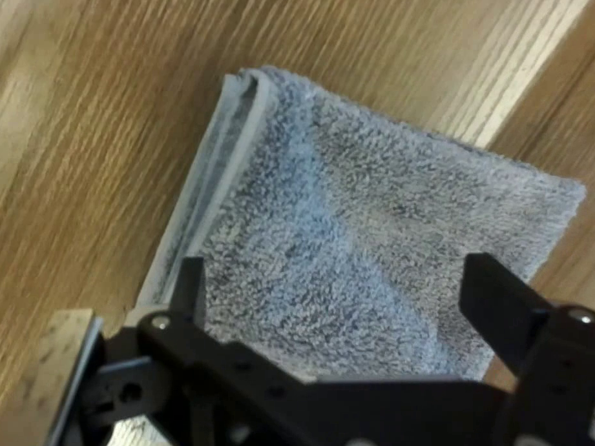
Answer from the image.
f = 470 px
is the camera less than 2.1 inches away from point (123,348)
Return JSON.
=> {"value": false}
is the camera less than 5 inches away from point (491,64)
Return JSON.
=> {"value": false}
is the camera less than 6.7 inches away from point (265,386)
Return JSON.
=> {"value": true}
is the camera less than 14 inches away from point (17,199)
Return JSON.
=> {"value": true}
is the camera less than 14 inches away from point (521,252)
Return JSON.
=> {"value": true}
